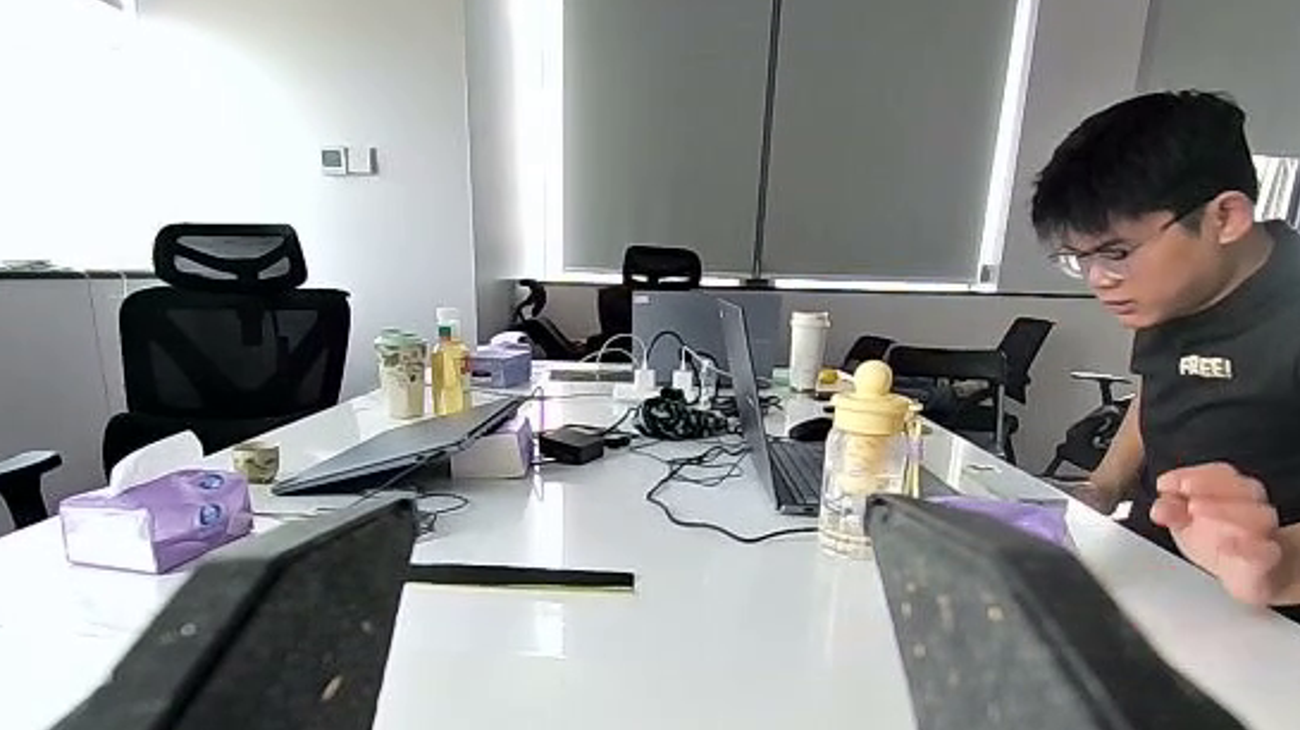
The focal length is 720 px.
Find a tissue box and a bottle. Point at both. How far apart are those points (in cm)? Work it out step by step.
Tissue box: at (168, 521), depth ≈ 61.9 cm
Bottle: at (874, 437), depth ≈ 68.1 cm
Difference in the image plane ≈ 62.5 cm
Depth difference = 68.1 − 61.9 = 6.2 cm
Straight-line distance = √(difference in the image plane² + depth difference²) = √(62.5² + 6.2²) = 62.8 cm
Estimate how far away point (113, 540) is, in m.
0.60
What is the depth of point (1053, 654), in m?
0.06
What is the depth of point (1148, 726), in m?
0.05
